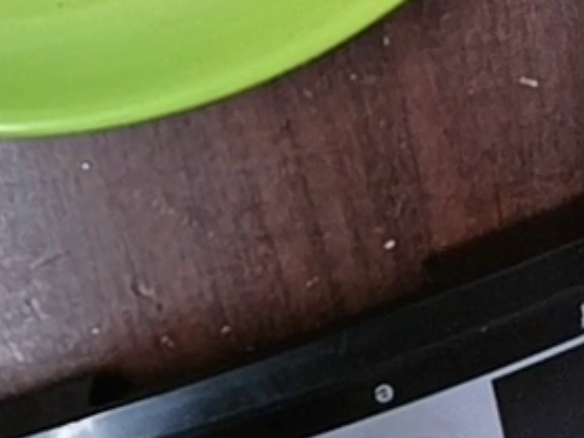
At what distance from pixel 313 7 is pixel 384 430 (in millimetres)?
61

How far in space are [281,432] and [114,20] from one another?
6.2cm

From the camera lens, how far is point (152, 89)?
0.277 feet

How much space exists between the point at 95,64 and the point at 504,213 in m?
0.07

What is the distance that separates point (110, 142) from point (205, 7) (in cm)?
2.8

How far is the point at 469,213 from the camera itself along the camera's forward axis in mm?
113

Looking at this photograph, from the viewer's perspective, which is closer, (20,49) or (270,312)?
(20,49)

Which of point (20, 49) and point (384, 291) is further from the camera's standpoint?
point (384, 291)

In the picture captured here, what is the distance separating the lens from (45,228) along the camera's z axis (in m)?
0.11

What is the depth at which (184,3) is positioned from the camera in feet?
0.29

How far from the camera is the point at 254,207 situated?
0.11 metres

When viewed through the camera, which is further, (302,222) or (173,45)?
(302,222)

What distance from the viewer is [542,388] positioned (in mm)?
103

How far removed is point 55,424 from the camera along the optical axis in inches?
4.02

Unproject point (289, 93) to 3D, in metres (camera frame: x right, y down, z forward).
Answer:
(0.000, -0.018, 0.104)

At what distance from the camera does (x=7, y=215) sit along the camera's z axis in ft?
0.35

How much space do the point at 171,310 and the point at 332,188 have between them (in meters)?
0.03

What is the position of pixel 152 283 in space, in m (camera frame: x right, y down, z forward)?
(-0.022, 0.010, 0.111)

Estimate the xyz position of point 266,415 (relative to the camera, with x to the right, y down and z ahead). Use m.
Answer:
(-0.003, 0.028, 0.100)

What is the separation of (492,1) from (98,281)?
0.247 feet

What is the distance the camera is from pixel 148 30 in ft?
0.29
